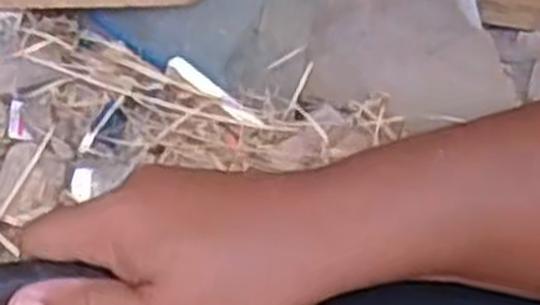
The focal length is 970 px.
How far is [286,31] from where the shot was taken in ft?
3.179

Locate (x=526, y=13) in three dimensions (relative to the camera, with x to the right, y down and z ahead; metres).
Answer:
(0.275, -0.149, 1.020)

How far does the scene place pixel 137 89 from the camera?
98.2cm

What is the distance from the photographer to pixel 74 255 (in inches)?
15.27

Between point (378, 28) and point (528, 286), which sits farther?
point (378, 28)

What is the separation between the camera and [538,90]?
999 mm

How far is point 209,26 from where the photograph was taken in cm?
97.0

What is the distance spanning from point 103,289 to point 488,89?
2.273ft

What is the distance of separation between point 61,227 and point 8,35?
0.680 meters

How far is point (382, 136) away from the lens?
0.954 metres

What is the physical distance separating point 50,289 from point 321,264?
0.338 ft

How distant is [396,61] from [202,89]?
0.199 metres

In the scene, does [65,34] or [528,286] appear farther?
[65,34]

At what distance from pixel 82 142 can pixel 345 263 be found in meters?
0.642

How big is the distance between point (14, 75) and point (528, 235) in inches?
27.95

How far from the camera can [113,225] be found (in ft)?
1.236

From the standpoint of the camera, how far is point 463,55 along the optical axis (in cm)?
97.6

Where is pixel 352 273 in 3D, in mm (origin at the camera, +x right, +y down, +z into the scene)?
(31, 45, 367)

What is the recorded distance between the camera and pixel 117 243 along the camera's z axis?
37.4cm

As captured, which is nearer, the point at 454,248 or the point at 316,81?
the point at 454,248

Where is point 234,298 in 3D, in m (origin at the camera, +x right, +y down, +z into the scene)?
(-0.013, 0.054, 0.364)
